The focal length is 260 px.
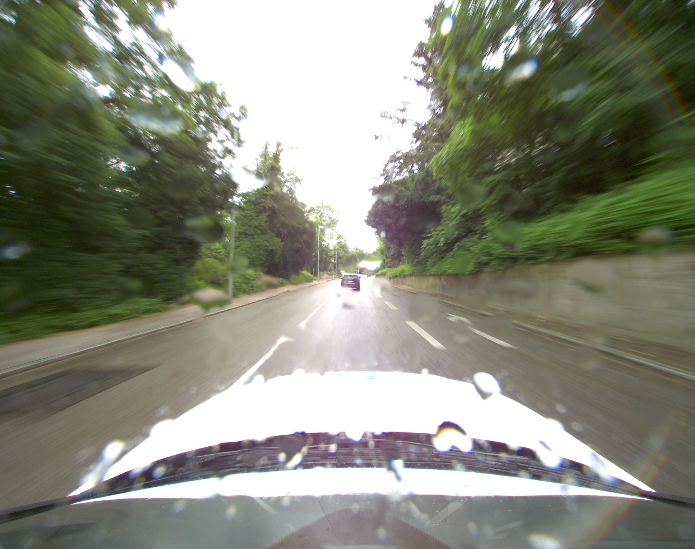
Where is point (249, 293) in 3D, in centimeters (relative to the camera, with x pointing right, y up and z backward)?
(-795, -153, -2010)

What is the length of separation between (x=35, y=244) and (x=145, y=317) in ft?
13.7

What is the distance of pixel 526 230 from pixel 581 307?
3147 millimetres

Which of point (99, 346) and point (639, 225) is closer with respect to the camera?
point (639, 225)

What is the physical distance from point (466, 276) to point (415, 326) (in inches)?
332

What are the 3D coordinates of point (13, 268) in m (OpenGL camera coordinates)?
(-8.08, 0.11, -6.19)

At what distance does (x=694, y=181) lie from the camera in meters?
4.71

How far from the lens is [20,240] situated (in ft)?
20.2

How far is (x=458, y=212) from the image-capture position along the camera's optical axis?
15.1 m

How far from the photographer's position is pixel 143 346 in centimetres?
617

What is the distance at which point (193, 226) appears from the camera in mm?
12557

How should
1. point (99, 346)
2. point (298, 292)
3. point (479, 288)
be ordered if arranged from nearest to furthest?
point (99, 346)
point (479, 288)
point (298, 292)

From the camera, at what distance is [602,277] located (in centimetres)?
648

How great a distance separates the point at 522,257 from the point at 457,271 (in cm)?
587

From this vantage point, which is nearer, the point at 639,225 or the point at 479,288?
the point at 639,225

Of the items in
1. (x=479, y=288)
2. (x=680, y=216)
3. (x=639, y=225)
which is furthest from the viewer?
(x=479, y=288)

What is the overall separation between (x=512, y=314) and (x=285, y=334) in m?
7.55

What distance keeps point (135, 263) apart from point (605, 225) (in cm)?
1483

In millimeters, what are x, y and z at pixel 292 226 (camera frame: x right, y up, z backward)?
(-7342, 5716, -32069)

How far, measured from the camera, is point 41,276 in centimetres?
673

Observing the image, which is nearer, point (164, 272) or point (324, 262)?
point (164, 272)

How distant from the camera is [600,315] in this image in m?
6.52

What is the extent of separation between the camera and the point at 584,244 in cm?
683
